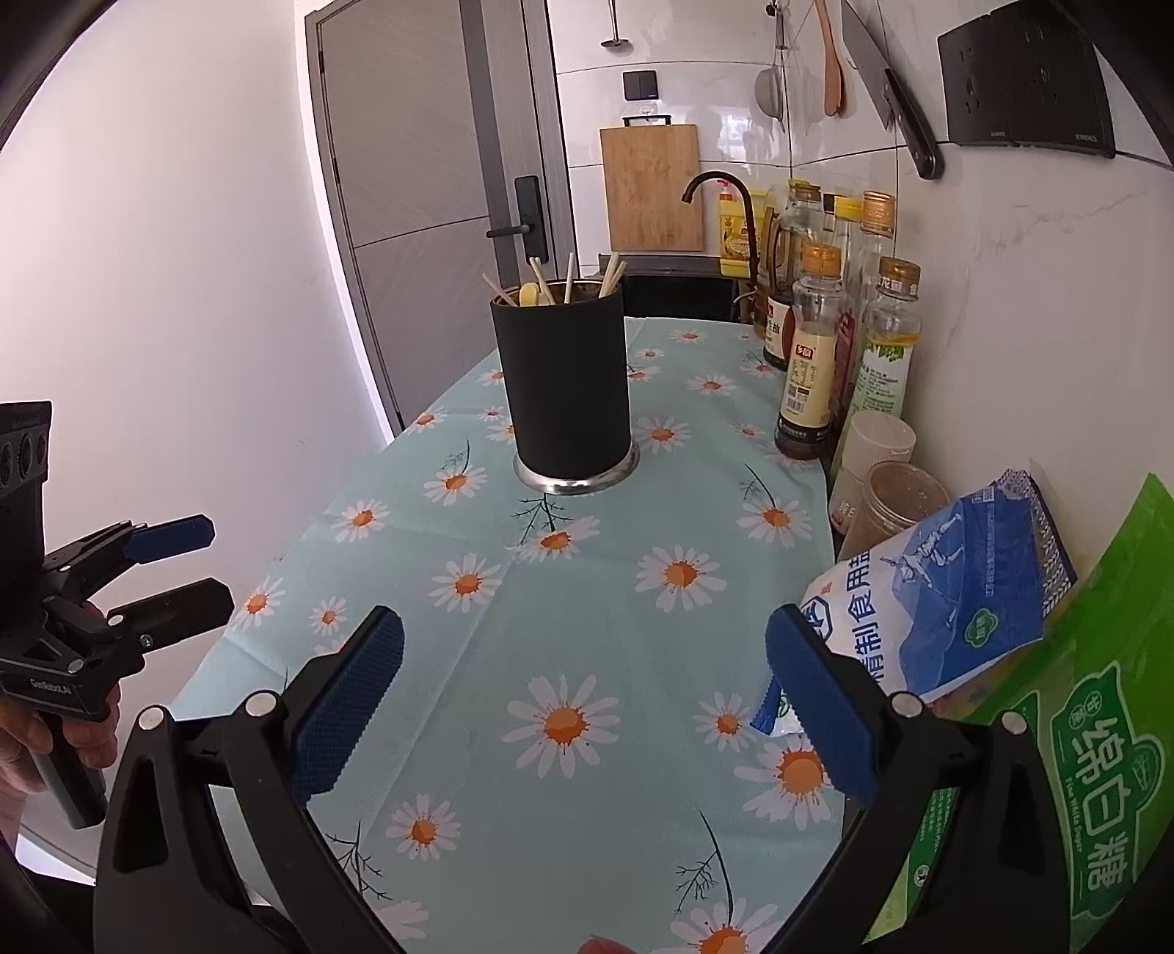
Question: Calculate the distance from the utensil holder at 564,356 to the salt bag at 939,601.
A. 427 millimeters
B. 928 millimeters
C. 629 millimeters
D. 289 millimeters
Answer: D

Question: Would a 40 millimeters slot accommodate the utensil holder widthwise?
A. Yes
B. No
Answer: B

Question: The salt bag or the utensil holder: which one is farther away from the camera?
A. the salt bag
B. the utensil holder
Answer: B

